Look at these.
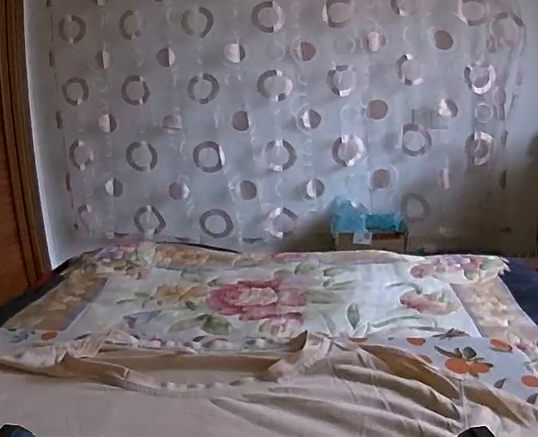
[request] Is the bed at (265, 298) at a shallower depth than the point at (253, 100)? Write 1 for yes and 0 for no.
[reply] 1
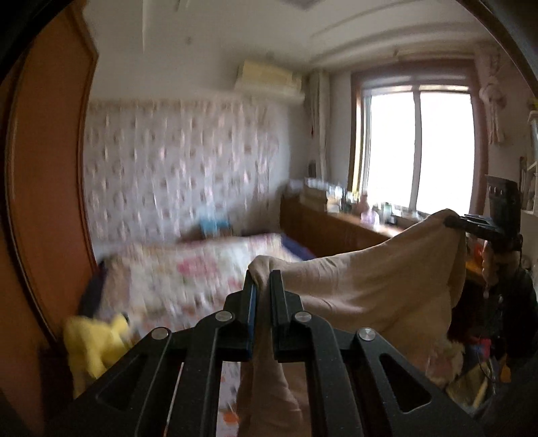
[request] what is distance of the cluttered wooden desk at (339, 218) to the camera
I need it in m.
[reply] The depth of the cluttered wooden desk at (339, 218) is 1.80 metres.
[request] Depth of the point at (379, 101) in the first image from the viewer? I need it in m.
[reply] The estimated depth of the point at (379, 101) in the first image from the camera is 2.03 metres.
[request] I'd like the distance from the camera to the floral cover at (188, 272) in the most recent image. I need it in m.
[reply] The floral cover at (188, 272) in the most recent image has a depth from the camera of 1.19 metres.
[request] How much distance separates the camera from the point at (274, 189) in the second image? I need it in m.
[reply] Seen from the camera, the point at (274, 189) in the second image lies at a depth of 2.49 metres.
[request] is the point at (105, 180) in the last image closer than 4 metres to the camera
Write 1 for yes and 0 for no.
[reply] 1
